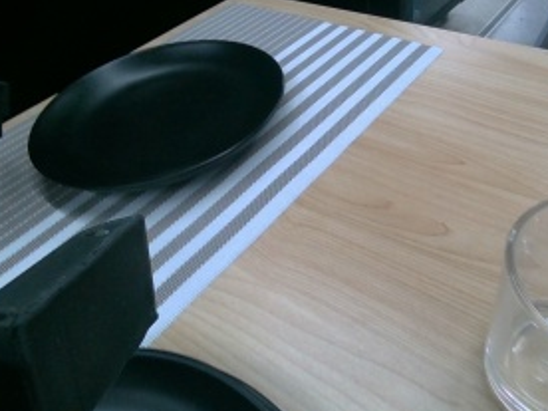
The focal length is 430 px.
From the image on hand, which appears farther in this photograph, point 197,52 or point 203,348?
point 197,52

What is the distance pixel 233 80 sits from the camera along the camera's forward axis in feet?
1.34

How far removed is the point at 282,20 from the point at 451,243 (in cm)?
36.7

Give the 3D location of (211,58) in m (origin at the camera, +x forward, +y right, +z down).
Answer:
(0.431, -0.060, -0.144)

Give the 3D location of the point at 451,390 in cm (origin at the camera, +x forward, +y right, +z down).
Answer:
(19.6, 8.4, 8.8)

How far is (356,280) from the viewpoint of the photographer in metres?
0.25

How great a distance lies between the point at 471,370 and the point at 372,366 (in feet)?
0.16

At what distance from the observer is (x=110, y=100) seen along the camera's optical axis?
42.5cm

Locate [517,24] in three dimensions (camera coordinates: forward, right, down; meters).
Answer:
(1.676, 1.012, -0.755)

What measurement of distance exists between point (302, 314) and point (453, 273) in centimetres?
9.0

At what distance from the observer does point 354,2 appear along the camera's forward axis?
135.4 centimetres

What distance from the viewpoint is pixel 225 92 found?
0.40m

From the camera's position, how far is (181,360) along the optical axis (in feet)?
0.64

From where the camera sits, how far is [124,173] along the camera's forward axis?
0.34 meters

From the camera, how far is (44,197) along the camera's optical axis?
14.11 inches

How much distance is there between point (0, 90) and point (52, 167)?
62mm

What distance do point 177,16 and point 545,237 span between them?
1.33 meters

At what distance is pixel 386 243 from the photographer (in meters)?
0.26

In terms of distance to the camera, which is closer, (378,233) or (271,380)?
(271,380)

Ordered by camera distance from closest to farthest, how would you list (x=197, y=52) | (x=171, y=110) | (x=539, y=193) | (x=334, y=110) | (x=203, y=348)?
(x=203, y=348)
(x=539, y=193)
(x=334, y=110)
(x=171, y=110)
(x=197, y=52)

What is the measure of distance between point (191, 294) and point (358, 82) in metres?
0.24

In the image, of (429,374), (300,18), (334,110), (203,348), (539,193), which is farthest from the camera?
(300,18)

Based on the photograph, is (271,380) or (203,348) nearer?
(271,380)
